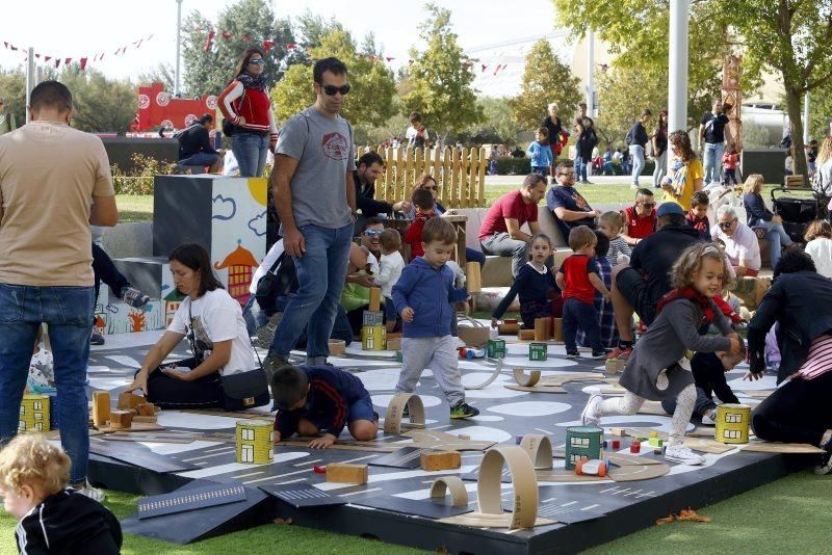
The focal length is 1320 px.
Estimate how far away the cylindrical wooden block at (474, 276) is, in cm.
1469.5
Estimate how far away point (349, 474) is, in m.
6.51
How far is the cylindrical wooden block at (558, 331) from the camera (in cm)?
1256.2
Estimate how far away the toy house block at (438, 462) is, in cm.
690.2
